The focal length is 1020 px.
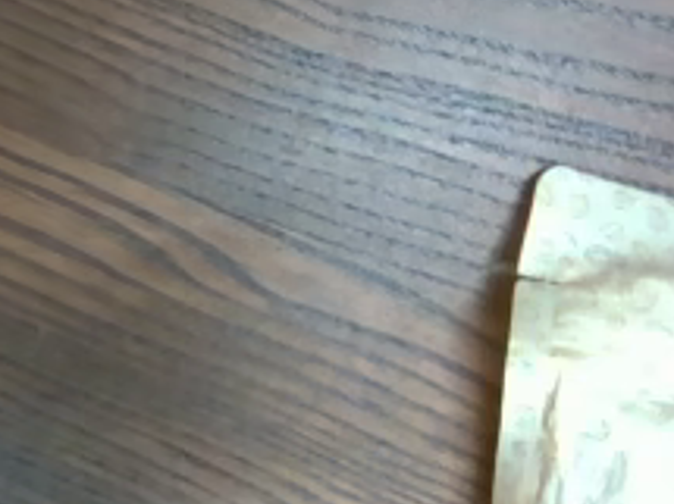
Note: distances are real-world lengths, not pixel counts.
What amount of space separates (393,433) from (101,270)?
8.0cm

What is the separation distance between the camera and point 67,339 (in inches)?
9.23

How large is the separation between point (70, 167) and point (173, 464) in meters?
0.076

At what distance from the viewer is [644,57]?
0.252 metres

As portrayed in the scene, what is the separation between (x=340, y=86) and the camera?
240 millimetres

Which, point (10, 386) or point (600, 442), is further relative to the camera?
point (600, 442)

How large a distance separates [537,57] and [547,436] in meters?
0.087

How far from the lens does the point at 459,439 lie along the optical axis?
0.255 m

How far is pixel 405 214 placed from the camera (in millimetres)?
246

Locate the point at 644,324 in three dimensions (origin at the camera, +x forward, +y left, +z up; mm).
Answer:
(254, -68, -17)

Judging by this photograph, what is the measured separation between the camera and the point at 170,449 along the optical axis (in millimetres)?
242

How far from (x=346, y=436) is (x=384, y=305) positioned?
0.108 ft

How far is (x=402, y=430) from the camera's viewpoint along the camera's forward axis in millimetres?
252

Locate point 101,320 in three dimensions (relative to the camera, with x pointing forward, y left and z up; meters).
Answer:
(0.235, 0.055, -0.016)

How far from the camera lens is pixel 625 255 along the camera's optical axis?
255mm

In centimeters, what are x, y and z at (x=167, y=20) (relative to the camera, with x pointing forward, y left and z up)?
(23.0, 3.8, 5.2)

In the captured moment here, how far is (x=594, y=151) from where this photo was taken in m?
0.252

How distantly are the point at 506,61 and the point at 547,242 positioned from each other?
0.139 feet

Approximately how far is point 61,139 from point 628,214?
0.131m

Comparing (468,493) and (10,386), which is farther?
(468,493)
